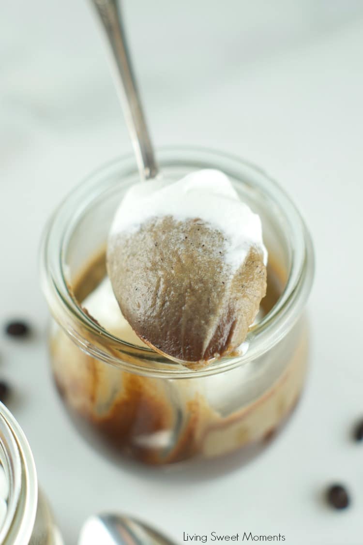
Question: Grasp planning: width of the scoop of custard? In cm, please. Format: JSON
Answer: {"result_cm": 3.7}

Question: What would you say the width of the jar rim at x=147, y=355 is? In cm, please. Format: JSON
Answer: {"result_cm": 7.1}

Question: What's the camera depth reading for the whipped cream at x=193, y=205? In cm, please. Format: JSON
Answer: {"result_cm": 24.9}

